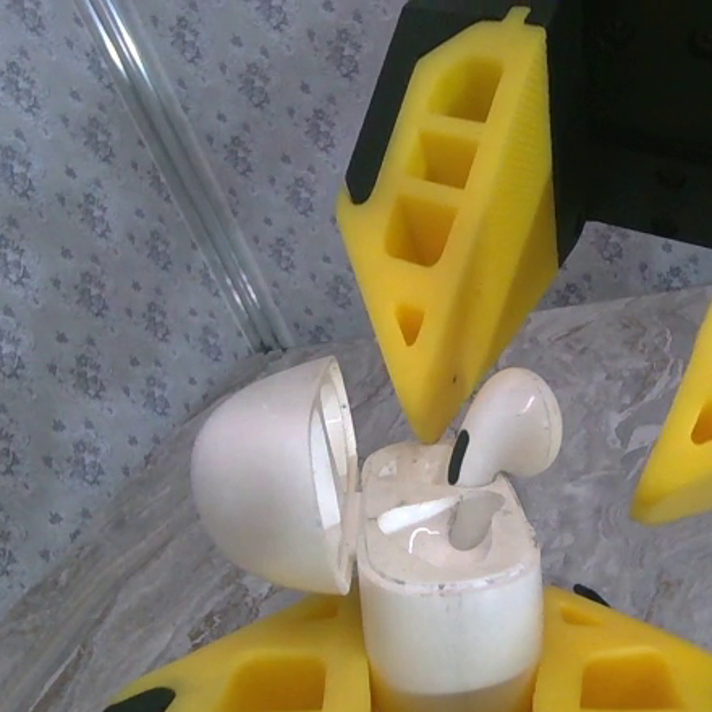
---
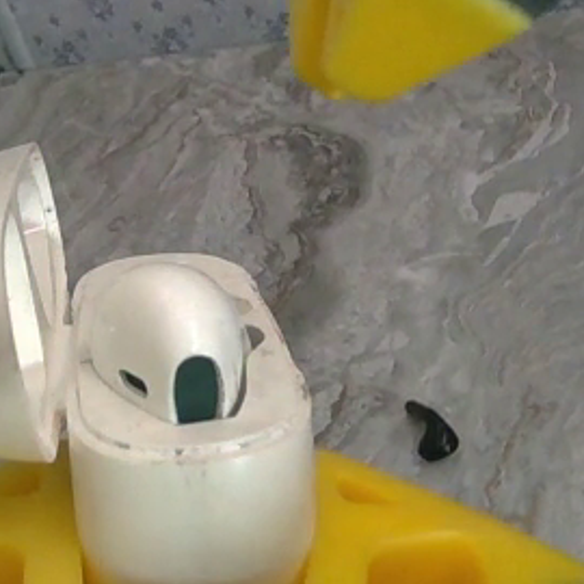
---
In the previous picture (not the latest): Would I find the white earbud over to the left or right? right
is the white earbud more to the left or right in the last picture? left
